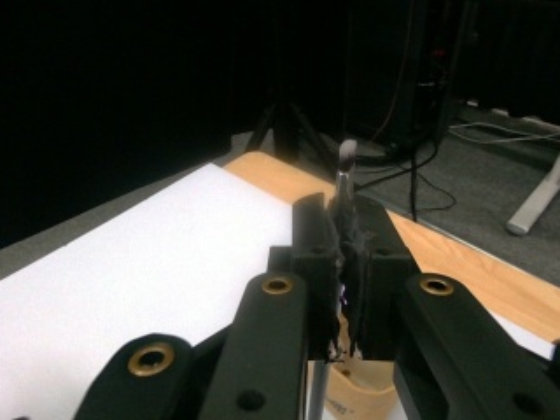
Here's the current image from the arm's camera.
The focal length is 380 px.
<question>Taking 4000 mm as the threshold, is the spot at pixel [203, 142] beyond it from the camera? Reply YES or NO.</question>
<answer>NO</answer>
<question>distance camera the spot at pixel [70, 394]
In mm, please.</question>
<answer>around 360 mm</answer>
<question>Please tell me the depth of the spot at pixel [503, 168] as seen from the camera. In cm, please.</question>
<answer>around 160.5 cm</answer>
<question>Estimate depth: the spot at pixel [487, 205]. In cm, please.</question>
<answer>around 143.5 cm</answer>
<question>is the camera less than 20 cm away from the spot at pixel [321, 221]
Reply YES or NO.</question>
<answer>YES</answer>
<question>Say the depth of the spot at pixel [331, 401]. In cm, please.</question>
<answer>around 30.2 cm</answer>
